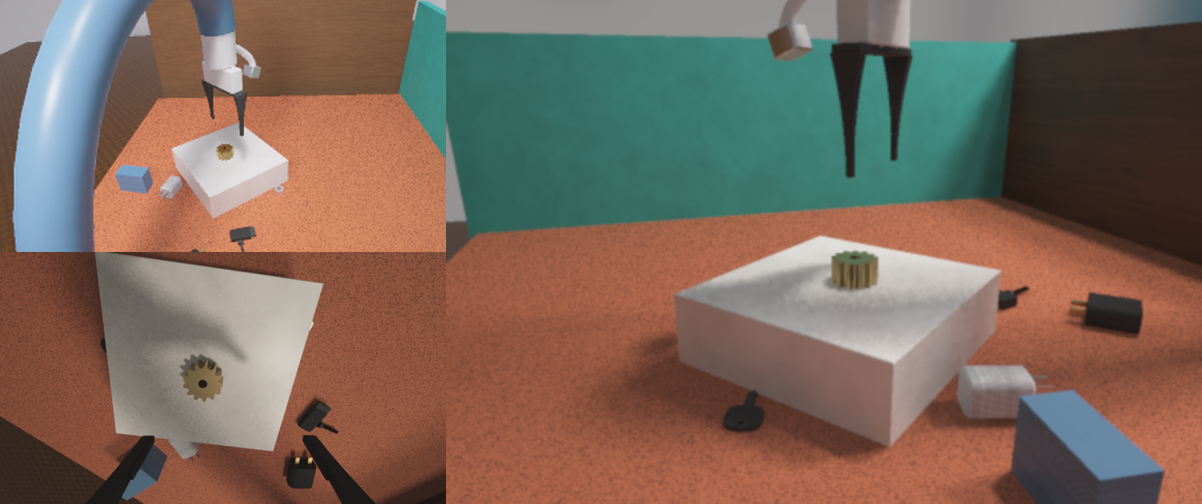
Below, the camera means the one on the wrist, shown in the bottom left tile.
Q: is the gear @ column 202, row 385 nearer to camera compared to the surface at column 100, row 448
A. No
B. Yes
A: B.
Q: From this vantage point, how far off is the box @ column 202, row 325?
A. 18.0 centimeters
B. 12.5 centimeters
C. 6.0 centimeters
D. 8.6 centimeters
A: A.
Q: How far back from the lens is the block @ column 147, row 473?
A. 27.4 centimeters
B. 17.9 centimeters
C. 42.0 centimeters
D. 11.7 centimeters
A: A.
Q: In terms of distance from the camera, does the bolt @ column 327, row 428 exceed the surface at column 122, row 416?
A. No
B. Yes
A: B.
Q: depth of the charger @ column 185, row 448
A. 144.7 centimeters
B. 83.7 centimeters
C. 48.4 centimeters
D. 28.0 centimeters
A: D.
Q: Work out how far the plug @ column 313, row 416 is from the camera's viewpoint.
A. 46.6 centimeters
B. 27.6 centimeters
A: B.
